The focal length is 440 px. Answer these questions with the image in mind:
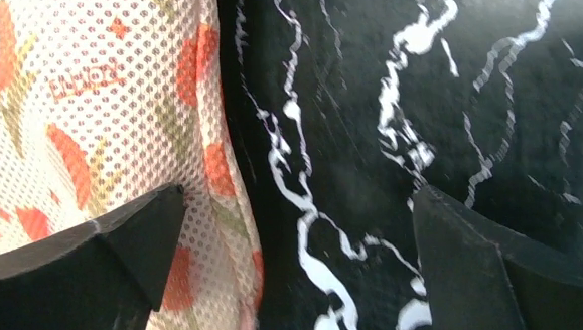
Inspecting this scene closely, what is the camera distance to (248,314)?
165mm

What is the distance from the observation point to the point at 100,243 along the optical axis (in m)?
0.097

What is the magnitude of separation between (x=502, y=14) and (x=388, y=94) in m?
0.044

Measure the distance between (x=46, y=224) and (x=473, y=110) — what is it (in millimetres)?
163

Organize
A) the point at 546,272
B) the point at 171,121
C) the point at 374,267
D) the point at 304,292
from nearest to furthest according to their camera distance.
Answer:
the point at 546,272, the point at 171,121, the point at 374,267, the point at 304,292

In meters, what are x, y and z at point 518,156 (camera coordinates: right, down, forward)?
(0.070, -0.003, 0.131)

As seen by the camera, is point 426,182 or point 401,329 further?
point 401,329

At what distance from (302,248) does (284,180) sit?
0.099 feet

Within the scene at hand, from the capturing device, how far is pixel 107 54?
0.134m

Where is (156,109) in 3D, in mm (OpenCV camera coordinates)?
(-42, -18, 140)

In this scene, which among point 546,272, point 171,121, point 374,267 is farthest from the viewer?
point 374,267

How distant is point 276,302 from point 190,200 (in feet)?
0.258

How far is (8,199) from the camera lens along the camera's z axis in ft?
0.577

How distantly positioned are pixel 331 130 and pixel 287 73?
2.8 cm

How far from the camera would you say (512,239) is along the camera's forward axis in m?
0.092

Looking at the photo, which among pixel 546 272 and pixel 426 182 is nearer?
pixel 546 272

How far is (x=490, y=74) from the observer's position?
0.129 meters

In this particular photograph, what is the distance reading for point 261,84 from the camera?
17.7 cm

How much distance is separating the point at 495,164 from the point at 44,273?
4.85 inches

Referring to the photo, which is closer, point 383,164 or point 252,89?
point 383,164

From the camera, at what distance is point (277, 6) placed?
163 mm

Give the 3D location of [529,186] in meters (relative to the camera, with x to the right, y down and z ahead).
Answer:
(0.074, 0.007, 0.131)

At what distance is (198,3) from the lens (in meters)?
0.136
